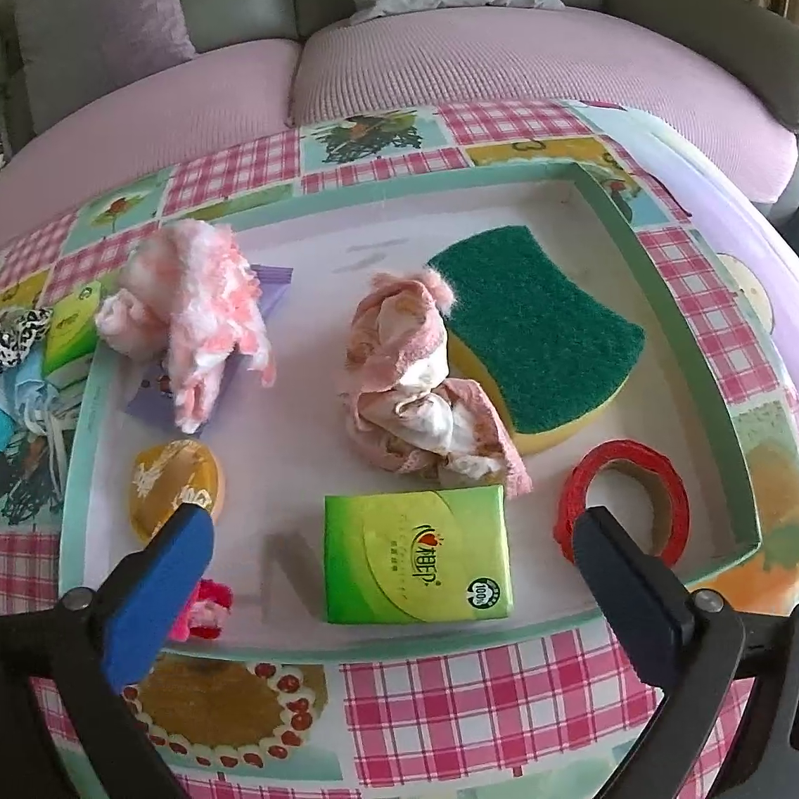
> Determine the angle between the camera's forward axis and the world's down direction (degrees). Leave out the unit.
27
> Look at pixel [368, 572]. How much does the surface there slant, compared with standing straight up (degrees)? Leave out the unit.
84
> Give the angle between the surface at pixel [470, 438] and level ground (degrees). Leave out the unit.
31
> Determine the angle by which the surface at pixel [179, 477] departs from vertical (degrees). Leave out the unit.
89
